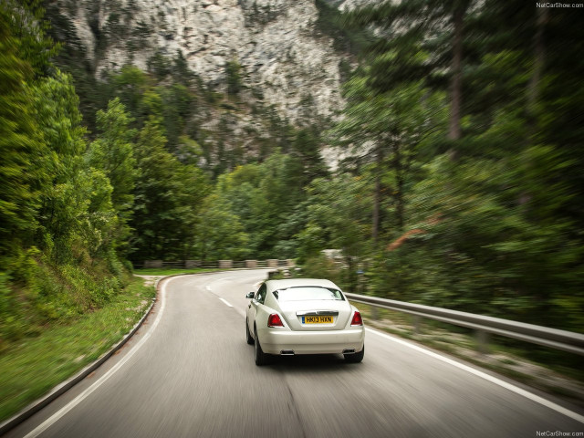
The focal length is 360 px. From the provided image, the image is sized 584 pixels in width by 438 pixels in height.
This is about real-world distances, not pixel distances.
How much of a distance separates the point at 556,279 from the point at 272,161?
197ft

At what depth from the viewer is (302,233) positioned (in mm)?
26203

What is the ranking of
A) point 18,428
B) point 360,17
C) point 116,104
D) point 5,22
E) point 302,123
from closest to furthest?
point 18,428 → point 5,22 → point 360,17 → point 116,104 → point 302,123

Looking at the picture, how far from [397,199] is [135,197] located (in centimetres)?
3026

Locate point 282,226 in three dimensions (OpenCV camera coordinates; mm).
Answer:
(-1417, 1147, 53531)

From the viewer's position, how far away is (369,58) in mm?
13781

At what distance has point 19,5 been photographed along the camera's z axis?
12.6 m

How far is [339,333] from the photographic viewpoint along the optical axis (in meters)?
5.57

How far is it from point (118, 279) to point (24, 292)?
983 cm

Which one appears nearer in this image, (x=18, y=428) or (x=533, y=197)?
(x=18, y=428)

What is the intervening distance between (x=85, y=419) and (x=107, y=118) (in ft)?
121

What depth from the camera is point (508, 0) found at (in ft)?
32.1

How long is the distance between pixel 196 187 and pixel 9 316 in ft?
131

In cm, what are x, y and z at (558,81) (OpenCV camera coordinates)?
(593, -305, 805)

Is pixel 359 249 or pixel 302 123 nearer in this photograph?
pixel 359 249

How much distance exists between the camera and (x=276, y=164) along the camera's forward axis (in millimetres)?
63688

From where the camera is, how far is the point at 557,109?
766 cm

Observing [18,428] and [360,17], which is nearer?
[18,428]

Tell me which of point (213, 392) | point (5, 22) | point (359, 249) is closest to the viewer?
point (213, 392)

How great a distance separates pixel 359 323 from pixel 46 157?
10.3 metres

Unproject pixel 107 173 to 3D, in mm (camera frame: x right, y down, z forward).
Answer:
(-16849, -4119, 33000)

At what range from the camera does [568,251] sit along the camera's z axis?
6754 mm

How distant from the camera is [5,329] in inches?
286
